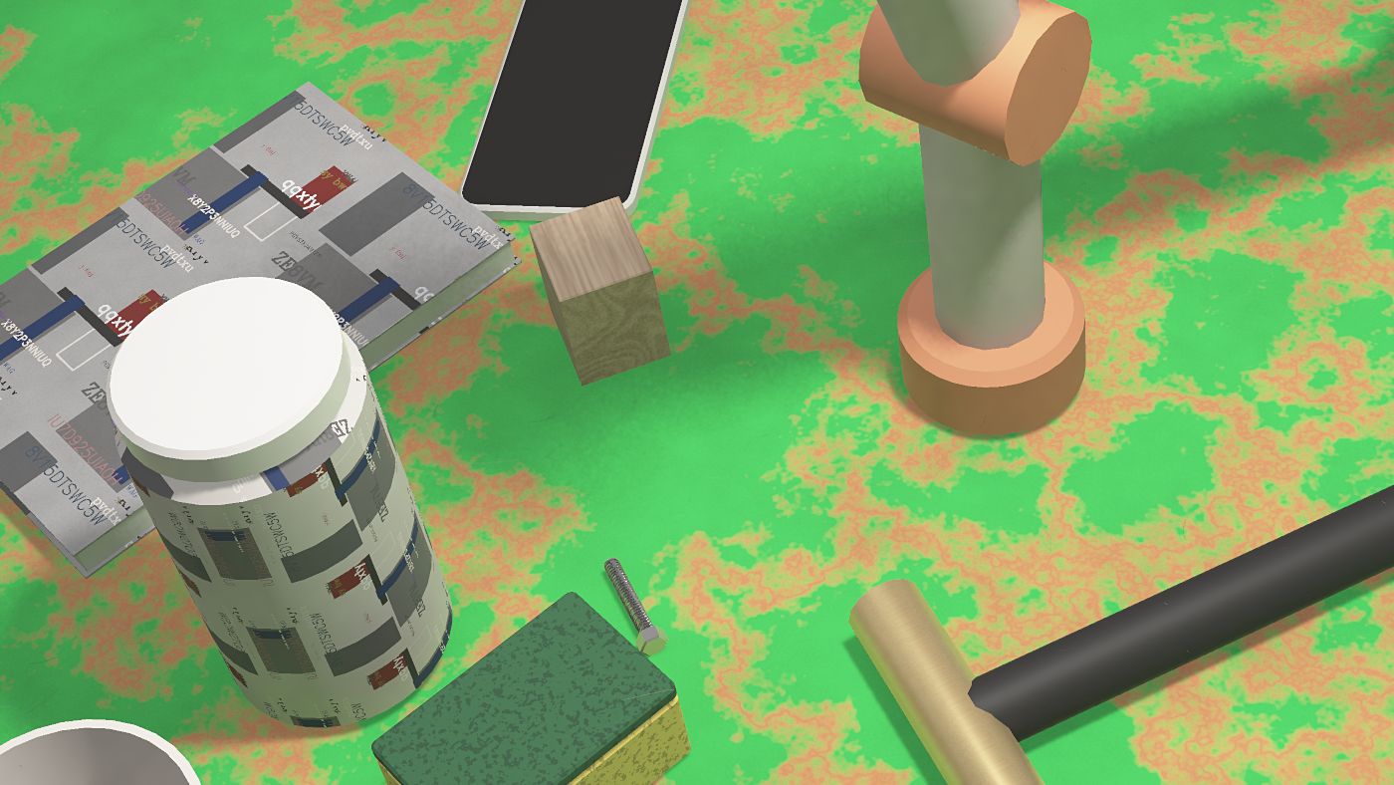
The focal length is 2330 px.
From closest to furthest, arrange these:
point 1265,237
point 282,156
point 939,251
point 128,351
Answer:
point 128,351 → point 939,251 → point 1265,237 → point 282,156

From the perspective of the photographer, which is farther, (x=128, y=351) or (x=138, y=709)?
(x=138, y=709)

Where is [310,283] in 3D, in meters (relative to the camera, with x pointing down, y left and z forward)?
(-0.044, 0.155, 0.935)

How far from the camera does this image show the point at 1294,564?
772mm

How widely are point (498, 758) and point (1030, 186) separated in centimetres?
26.0

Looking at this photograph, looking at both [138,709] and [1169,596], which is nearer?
[1169,596]

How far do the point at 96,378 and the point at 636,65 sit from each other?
0.27m

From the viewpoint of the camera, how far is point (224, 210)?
970 mm

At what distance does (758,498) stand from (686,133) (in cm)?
20.0

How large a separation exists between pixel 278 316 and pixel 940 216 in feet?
0.75

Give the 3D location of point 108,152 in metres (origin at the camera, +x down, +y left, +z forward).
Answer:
(-0.106, 0.260, 1.027)

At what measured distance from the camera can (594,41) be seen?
1018 mm

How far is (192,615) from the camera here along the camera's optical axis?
0.85 meters

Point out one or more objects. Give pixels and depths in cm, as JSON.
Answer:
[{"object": "bolt", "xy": [646, 631], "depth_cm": 80.9}, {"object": "book", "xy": [206, 226], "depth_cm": 96.5}]

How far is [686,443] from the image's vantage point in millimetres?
874

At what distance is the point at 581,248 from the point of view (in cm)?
87.9

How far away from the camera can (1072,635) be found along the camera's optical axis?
0.77 meters

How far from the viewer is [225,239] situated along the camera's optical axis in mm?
959
